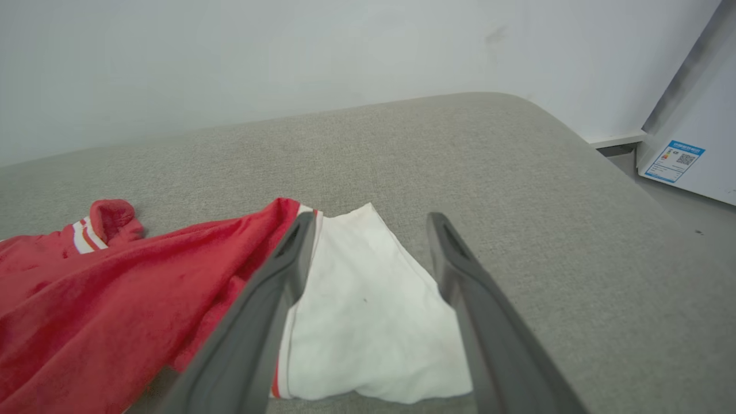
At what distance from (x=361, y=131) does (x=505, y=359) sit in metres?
0.300

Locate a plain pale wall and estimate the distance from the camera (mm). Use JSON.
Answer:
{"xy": [287, 57], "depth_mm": 484}

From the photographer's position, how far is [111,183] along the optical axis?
0.292 metres

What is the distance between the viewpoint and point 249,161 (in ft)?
0.982

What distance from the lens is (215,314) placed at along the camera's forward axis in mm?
154

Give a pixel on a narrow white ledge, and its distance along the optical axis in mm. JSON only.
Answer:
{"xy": [618, 140], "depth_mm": 759}

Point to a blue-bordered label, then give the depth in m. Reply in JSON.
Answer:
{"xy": [674, 161], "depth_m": 0.651}

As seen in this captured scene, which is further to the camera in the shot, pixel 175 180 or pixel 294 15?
pixel 294 15

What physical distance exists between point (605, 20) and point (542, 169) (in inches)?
20.25

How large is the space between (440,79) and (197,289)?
21.85 inches

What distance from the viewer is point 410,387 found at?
0.150 m

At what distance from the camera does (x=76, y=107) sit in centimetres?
47.3

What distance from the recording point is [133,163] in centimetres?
32.1

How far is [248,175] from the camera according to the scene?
0.924 feet

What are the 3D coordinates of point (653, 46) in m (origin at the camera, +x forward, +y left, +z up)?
(0.585, -0.637, 0.351)

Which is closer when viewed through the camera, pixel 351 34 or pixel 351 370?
pixel 351 370

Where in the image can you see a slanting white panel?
[704,109]

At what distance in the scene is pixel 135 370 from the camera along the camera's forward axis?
13.1 centimetres

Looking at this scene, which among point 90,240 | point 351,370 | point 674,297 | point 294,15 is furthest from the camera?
point 294,15

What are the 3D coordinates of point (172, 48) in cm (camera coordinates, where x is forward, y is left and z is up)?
(44.1, 31.5, 25.4)

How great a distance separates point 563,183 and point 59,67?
736mm
